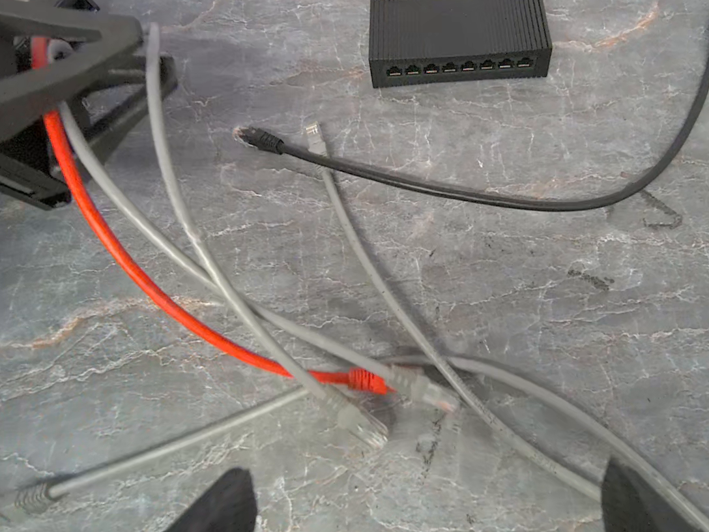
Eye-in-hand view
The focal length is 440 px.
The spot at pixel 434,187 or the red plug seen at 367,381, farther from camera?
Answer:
the spot at pixel 434,187
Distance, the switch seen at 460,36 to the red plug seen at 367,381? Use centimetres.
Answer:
around 24.7 cm
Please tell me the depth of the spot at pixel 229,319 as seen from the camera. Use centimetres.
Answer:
around 30.2 cm
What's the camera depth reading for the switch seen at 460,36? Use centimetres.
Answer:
around 32.2 cm
